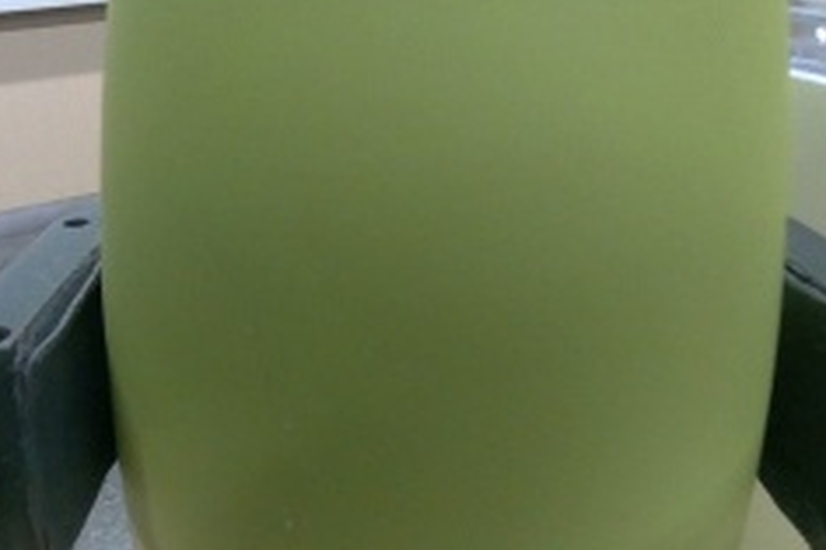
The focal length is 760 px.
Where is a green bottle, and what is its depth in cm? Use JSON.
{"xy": [442, 187], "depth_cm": 5.5}
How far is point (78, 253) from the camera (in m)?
0.086
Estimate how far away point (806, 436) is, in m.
0.077
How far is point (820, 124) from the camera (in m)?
0.097
